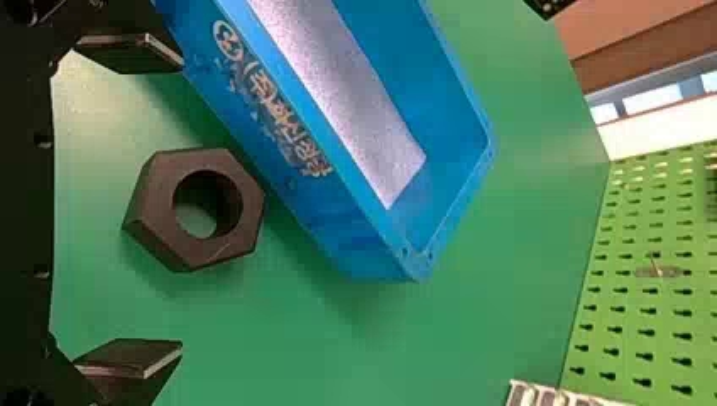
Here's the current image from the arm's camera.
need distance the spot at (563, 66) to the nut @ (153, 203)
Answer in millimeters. I get 1055 mm.
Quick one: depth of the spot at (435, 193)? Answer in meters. Its depth is about 0.411 m.
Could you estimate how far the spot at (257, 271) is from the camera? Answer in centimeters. It's about 33.4 cm away.
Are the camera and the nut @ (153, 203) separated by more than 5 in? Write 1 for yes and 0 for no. 1
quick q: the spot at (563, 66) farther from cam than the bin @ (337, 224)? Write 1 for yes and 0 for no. 1
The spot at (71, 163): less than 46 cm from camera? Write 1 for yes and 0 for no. 1
